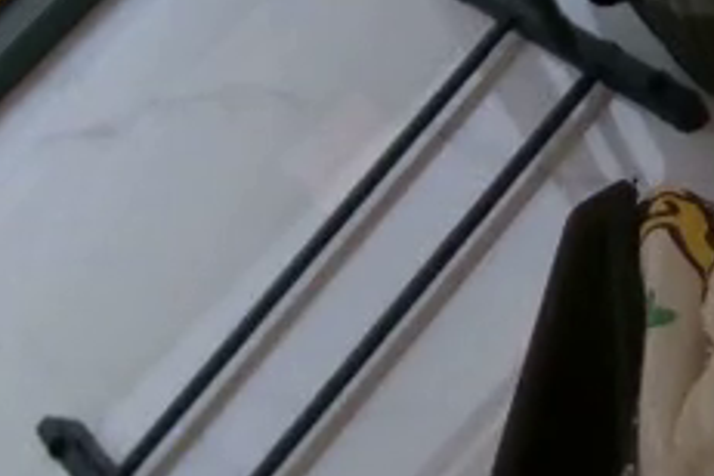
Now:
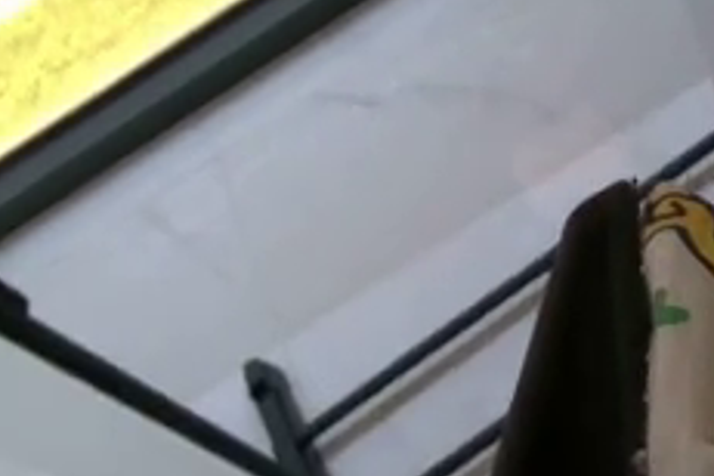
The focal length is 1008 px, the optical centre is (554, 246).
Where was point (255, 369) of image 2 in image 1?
[49, 428]
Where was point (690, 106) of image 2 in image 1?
[431, 59]
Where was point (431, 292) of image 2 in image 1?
[215, 302]
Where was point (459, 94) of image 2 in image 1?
[195, 102]
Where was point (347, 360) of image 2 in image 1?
[145, 392]
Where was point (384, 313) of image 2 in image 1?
[173, 336]
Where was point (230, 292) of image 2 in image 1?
[6, 360]
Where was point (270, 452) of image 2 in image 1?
out of view
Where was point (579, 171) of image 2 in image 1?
[339, 146]
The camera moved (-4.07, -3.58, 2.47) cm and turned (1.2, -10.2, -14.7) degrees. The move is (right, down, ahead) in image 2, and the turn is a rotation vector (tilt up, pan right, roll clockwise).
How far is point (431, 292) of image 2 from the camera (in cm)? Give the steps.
In image 1: (215, 302)
Lens distortion: small
Corrected for the turn = (215, 302) rotated by (-1.2, 10.2, 14.7) degrees = (398, 258)
Disparity in y = 258 - 292 = -34 px
Pixels from centre = 258 - 246 = 12 px
Depth = (focal length * move down - pixels from centre * move ahead) / disparity = (1008 * (-3.58) - 12 * 2.47) / (-34) = (-3608.64 - 29.64) / (-34) = -3638.28 / (-34) = 107.0 cm
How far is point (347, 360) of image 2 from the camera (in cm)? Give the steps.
In image 1: (145, 392)
Lens distortion: small
Corrected for the turn = (145, 392) rotated by (-1.2, 10.2, 14.7) degrees = (315, 324)
Disparity in y = 324 - 360 = -36 px
Pixels from centre = 324 - 246 = 78 px
Depth = (focal length * move down - pixels from centre * move ahead) / disparity = (1008 * (-3.58) - 78 * 2.47) / (-36) = (-3608.64 - 192.66) / (-36) = -3801.3 / (-36) = 105.6 cm
